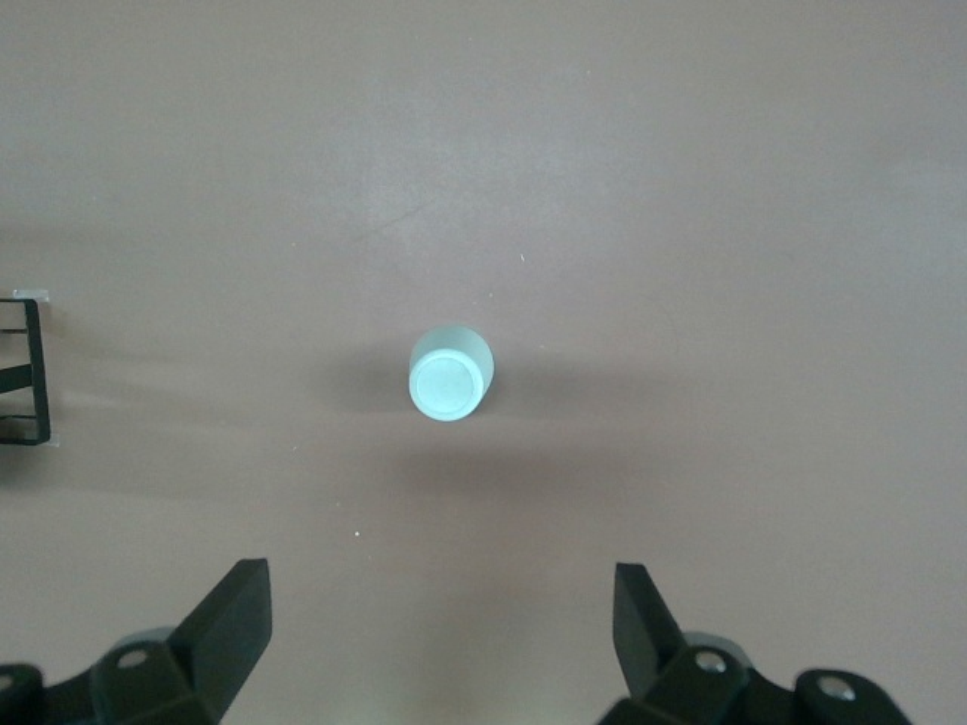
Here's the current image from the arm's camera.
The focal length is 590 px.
**Question:** How far forward until the jaws are level with the mint-green cup at column 451, row 378?
[A] 28 cm
[B] 89 cm
[C] 160 cm
[D] 50 cm
**Answer:** A

